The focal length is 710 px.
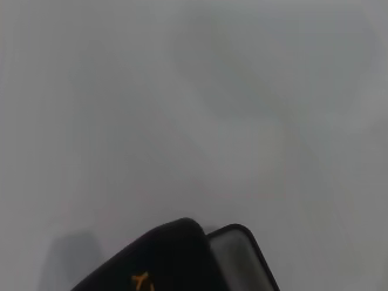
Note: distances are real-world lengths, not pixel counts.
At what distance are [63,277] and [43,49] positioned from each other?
0.102m

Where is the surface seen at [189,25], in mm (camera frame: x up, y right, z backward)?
(58, -2, -342)

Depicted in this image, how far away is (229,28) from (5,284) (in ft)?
0.515

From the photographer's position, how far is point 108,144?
0.309 m

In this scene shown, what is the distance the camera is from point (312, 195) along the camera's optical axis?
1.060 feet

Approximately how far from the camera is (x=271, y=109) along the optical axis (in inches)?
13.17

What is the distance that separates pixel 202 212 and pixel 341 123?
8.5 cm

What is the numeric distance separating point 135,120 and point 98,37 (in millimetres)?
44

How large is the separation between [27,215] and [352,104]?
0.531 feet

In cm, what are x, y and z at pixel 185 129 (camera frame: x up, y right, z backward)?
(0.7, -0.4, -32.0)

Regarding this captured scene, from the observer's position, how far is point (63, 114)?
1.015 ft

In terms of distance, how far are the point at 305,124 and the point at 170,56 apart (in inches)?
2.80

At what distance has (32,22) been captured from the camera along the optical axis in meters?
0.323

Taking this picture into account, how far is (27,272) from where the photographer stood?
0.926 ft

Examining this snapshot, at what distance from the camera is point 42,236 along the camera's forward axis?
0.946 feet

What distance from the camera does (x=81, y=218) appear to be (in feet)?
0.965

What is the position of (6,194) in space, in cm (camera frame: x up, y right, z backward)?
(-1.9, -7.5, -29.1)

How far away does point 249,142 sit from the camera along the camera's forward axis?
325mm
